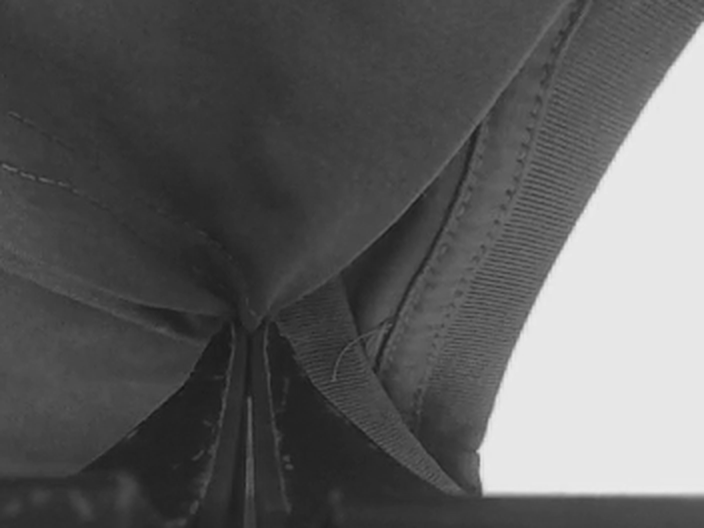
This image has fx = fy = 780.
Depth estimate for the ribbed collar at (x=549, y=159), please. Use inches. About 5.7 inches.
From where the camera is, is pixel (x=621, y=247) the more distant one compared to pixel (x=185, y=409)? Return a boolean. True
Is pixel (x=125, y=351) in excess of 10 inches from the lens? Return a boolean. False
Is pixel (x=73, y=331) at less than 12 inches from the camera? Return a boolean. True
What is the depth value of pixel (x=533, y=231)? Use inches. About 5.9 inches.
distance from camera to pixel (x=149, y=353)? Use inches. About 5.8 inches.
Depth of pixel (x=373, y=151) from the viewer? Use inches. About 5.2 inches.
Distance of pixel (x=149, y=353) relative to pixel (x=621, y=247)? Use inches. About 3.7 inches.
